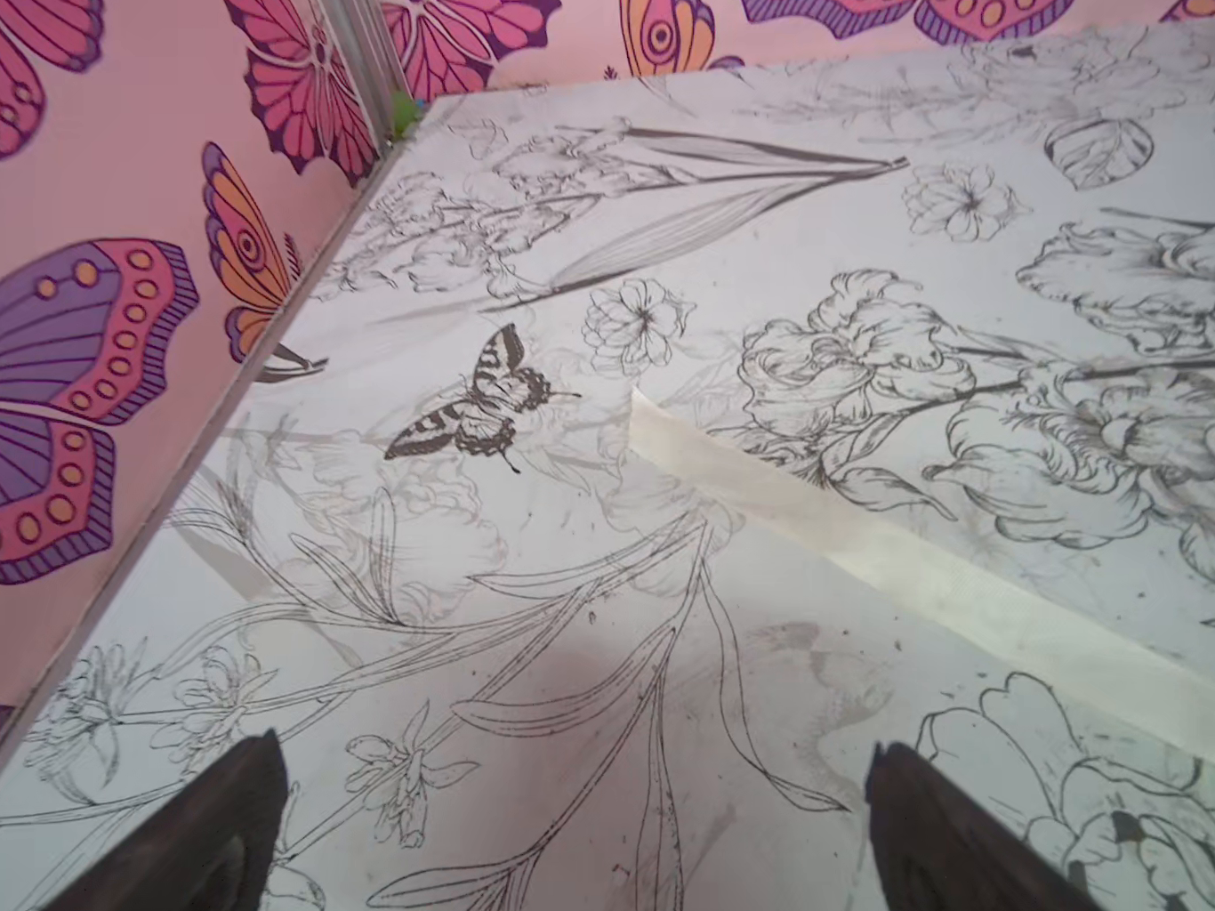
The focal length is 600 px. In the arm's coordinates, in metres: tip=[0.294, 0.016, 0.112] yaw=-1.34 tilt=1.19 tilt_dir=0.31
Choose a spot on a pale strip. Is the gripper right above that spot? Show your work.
Pale strip: pixel (905, 561)
Spot straight below the gripper: (628, 874)
Gap right in the picture ≈ 0.101 m
Gap up in the picture ≈ 0.079 m
Picture right, in the arm's axes = (cos(yaw), sin(yaw)) = (cos(-1.34), sin(-1.34)) = (0.229, -0.973)
Picture up, in the arm's axes = (-sin(yaw), cos(yaw)) = (0.973, 0.229)
Move = gap right × picture right + gap up × picture up = 0.101 × (0.229, -0.973) + 0.079 × (0.973, 0.229) = (0.100, -0.080) m
Target = tip + move = (0.294, 0.016) + (0.100, -0.080) = (0.394, -0.064) m
Distance to move = √(0.100² + (-0.080)²) = 0.128 m
Lined up (within 0.02 m)? 0.128 ≥ 0.02, so no
